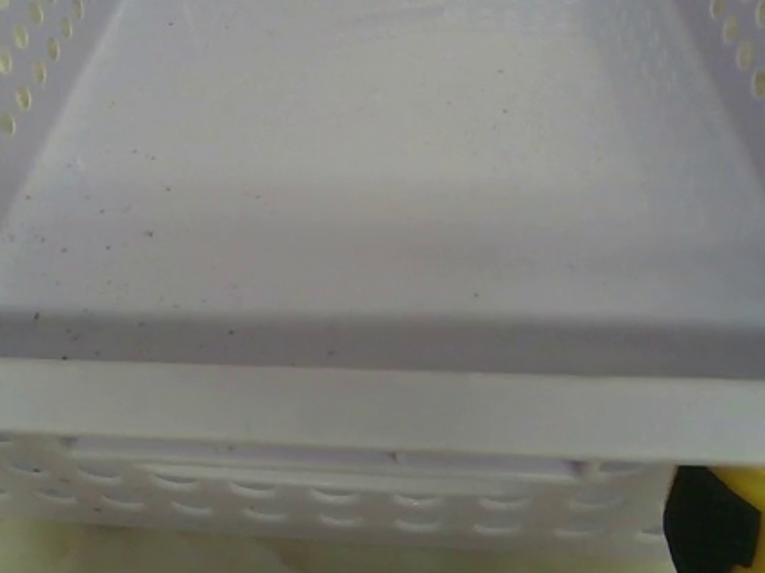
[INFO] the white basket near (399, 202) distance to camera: 21.8 cm
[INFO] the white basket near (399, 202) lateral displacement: 2.6 cm to the right
